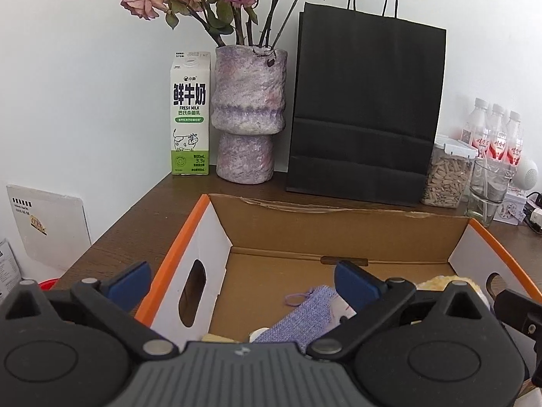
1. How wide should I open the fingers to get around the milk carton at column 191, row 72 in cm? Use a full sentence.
A gripper closing on the milk carton at column 191, row 72 needs an opening of about 7.1 cm.
